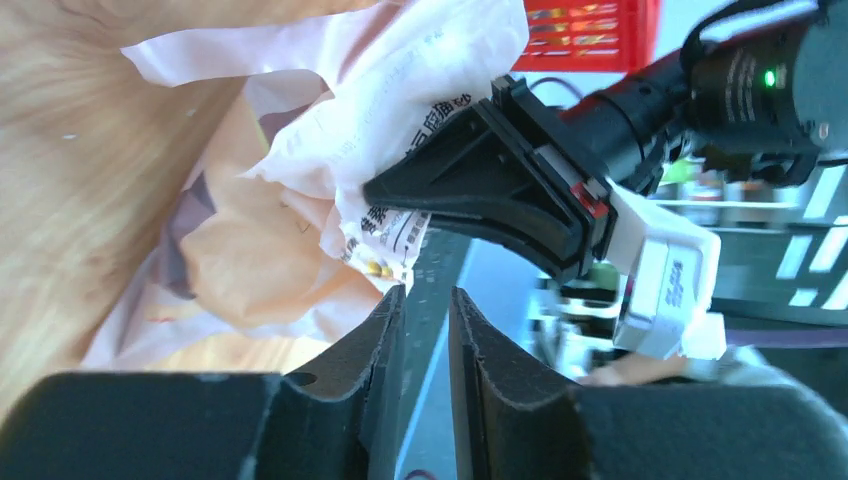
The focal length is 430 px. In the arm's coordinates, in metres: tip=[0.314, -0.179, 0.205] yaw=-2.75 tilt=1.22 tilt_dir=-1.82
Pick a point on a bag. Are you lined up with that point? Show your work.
Bag: pixel (278, 260)
Going straight down, the gripper lands at: (130, 262)
Error right in the image ≈ 0.033 m
Error up in the image ≈ 0.005 m
Image right, in the arm's axes = (cos(yaw), sin(yaw)) = (cos(-2.75), sin(-2.75)) = (-0.924, -0.382)
Image up, in the arm's axes = (-sin(yaw), cos(yaw)) = (0.382, -0.924)
Move = error right × image right + error up × image up = 0.033 × (-0.924, -0.382) + 0.005 × (0.382, -0.924) = (-0.029, -0.017) m
Target = tip + move = (0.314, -0.179) + (-0.029, -0.017) = (0.285, -0.196) m
Length of the move = √((-0.029)² + (-0.017)²) = 0.034 m
Lined up (within 0.02 m)? 0.034 ≥ 0.02, so no
